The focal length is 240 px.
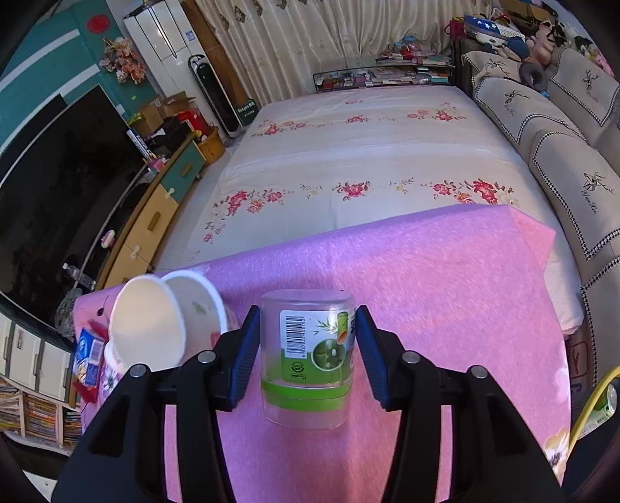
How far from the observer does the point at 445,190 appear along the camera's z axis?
846 mm

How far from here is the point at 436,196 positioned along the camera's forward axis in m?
0.844

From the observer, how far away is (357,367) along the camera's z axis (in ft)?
0.490

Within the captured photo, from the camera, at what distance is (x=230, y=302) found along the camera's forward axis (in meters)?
0.186

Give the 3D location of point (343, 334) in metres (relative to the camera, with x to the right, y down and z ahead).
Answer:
(0.017, 0.038, 0.105)

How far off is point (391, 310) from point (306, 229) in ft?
2.606

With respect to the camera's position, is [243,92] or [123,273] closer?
[123,273]

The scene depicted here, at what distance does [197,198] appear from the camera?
1.613 metres

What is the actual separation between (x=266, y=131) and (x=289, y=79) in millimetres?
984

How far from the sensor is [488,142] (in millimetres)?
940

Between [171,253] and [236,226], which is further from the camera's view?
[171,253]

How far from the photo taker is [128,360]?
0.381ft

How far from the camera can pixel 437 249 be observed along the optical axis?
0.158 metres

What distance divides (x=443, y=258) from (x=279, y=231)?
85.0cm

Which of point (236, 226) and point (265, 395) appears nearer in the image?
point (265, 395)

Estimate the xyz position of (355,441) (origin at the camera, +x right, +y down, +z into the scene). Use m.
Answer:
(0.032, 0.127, 0.121)

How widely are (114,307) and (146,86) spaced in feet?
8.147

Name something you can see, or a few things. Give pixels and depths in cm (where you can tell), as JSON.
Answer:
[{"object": "sofa", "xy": [562, 128]}, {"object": "flowered bed", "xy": [368, 163], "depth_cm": 105.8}]
